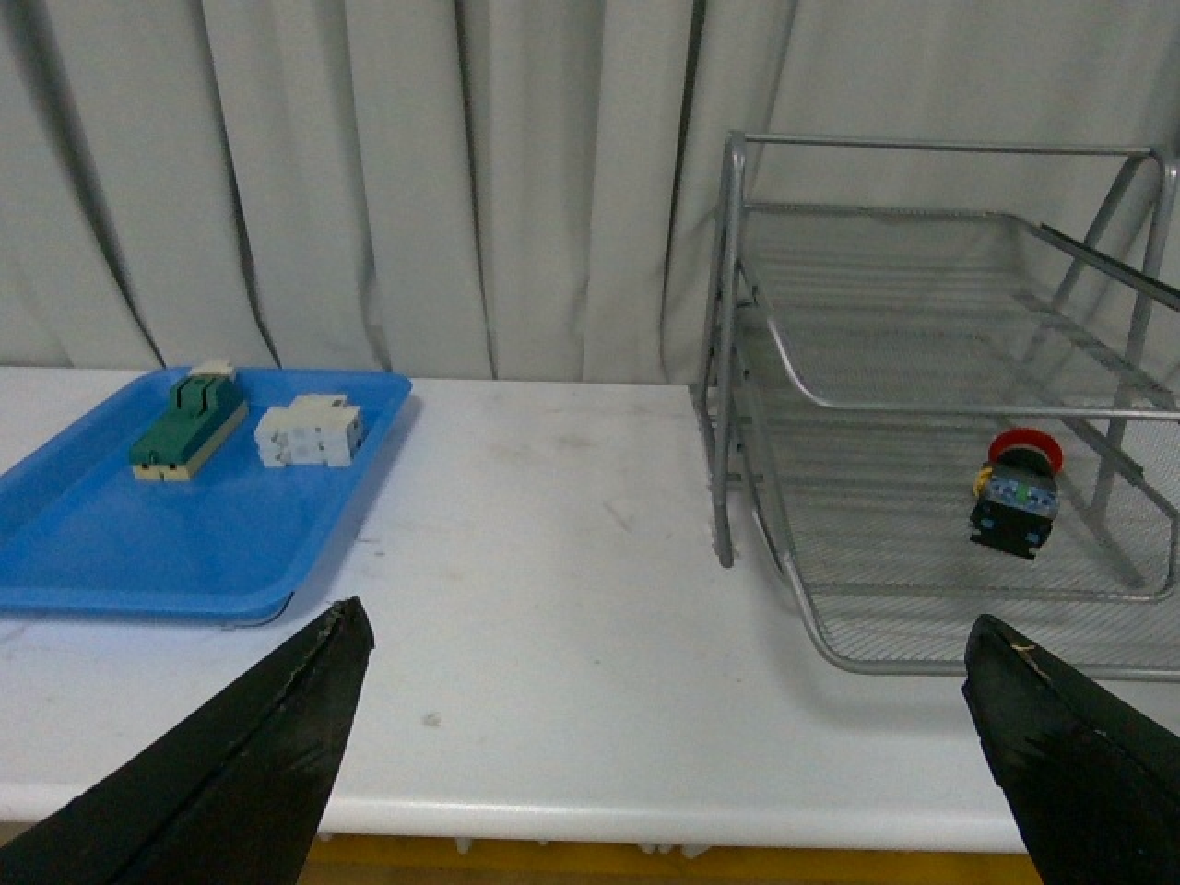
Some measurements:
How wide is the white block near (308, 434) where the fingers would close on it? Reply in plain English. Answer: Roughly 9 centimetres.
distance from camera to the green block near (187, 421)? Reply in plain English. Answer: Looks like 62 centimetres.
Can you tell how far the rack is from the camera? Reply in plain English. Answer: The depth is 51 centimetres.
